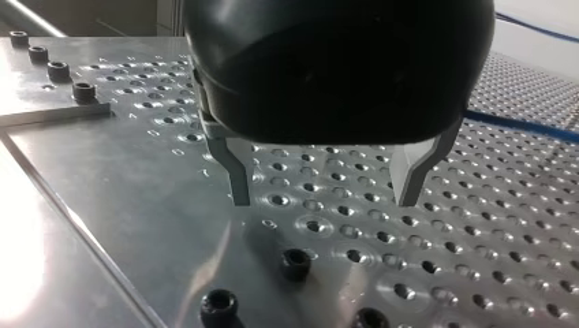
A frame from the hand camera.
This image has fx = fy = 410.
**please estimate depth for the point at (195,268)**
127 mm

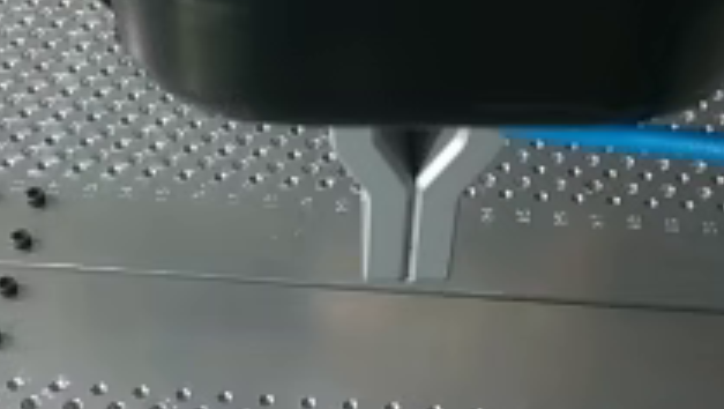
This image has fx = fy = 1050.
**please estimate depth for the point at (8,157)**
590 mm

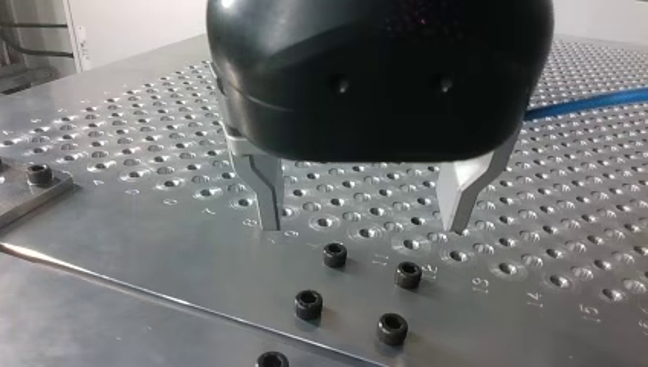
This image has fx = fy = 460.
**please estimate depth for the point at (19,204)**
195 mm

